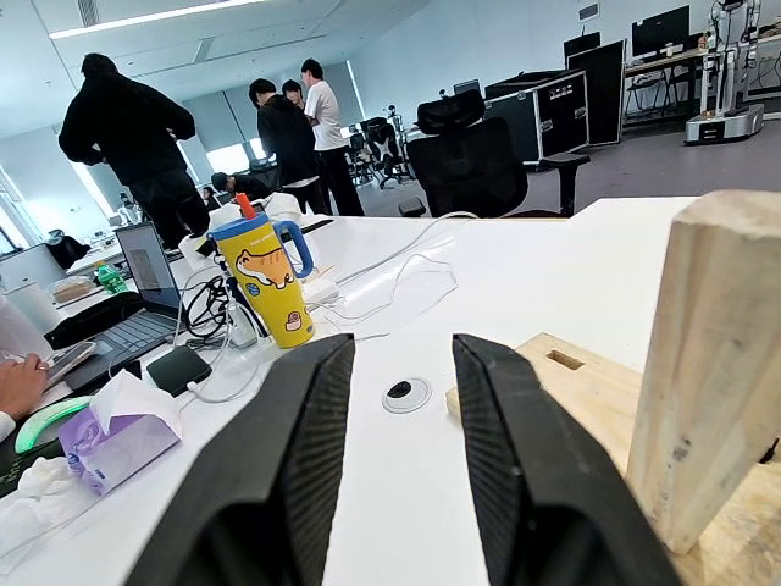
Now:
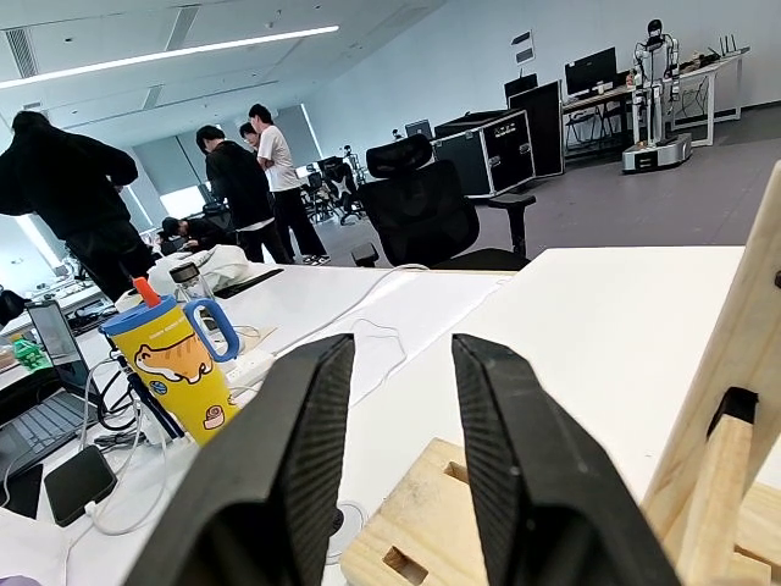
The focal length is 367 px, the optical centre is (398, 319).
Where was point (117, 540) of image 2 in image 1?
[218, 405]
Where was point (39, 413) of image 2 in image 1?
[127, 326]
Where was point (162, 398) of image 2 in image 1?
[254, 299]
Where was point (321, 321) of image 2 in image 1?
[377, 259]
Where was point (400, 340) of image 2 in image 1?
[452, 273]
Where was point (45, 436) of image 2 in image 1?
[138, 341]
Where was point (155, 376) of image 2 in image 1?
[251, 279]
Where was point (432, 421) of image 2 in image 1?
[485, 329]
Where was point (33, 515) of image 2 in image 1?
hidden
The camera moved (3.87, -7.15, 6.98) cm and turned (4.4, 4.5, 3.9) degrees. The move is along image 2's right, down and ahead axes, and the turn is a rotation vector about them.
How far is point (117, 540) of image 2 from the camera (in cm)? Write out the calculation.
Match in image 1: (218, 405)
Lens distortion: small
Without the rotation = (218, 405) rotated by (-4.4, -4.5, -3.9) degrees = (184, 454)
Shift in y = 454 - 540 = -86 px
Pixels from centre = 454 - 319 = 135 px
Depth = (focal length × move down - pixels from centre × move ahead) / shift = (367 × (-7.15) - 135 × 6.98) / (-86) = (-2624.05 - 942.3) / (-86) = -3566.35 / (-86) = 41.5 cm
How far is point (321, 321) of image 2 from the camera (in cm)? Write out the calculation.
Match in image 1: (377, 259)
Lens distortion: small
Without the rotation = (377, 259) rotated by (-4.4, -4.5, -3.9) degrees = (345, 290)
Shift in y = 290 - 321 = -31 px
Pixels from centre = 290 - 319 = -29 px
Depth = (focal length × move down - pixels from centre × move ahead) / shift = (367 × (-7.15) - (-29) × 6.98) / (-31) = (-2624.05 - (-202.42)) / (-31) = -2421.63 / (-31) = 78.1 cm
